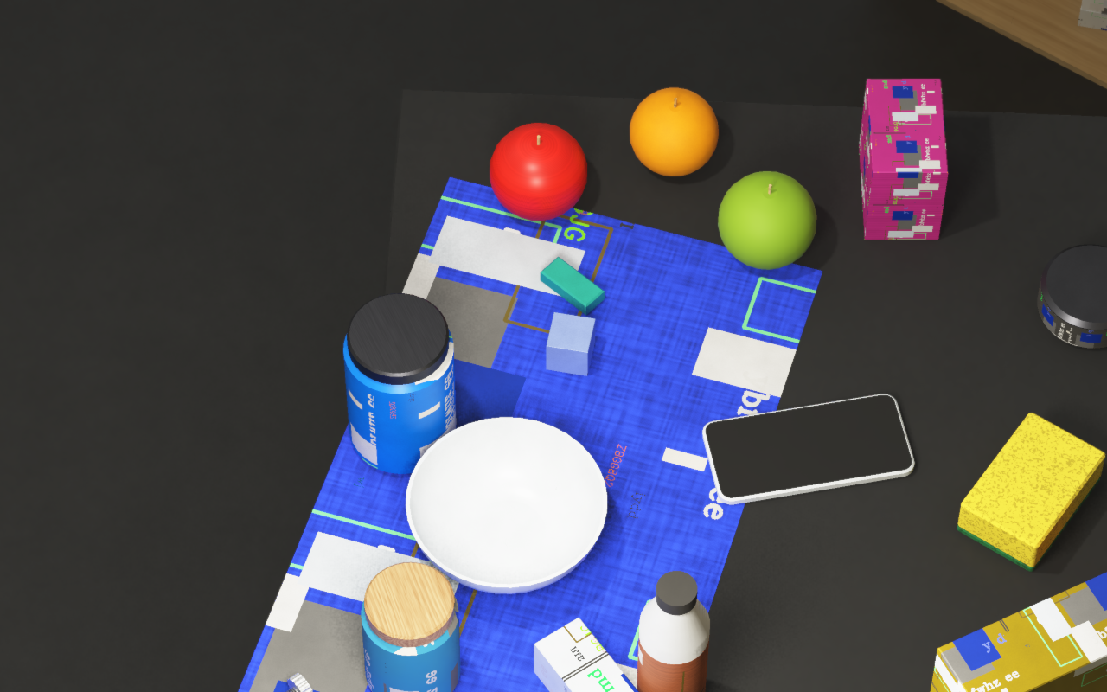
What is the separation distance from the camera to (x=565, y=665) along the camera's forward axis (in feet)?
9.324

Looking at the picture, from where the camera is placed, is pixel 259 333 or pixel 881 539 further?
pixel 259 333

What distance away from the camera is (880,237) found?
312.0cm

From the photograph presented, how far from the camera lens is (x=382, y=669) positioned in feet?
9.267

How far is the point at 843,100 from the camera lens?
411.6 cm

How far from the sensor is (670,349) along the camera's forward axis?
306.0 centimetres

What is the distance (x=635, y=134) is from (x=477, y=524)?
1.239ft

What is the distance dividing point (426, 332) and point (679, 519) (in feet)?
0.831

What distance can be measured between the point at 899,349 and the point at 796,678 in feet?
1.045

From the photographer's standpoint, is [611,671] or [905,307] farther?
[905,307]

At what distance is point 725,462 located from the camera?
117.66 inches

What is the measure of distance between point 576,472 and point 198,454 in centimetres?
97.2

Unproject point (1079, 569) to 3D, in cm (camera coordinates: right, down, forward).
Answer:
(40.9, 17.4, 294.4)

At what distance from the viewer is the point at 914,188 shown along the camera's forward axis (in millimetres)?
3065

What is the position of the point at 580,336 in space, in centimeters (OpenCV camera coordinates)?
(2.2, -0.8, 302.6)

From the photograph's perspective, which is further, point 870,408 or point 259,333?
point 259,333

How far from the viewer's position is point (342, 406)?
3.886m
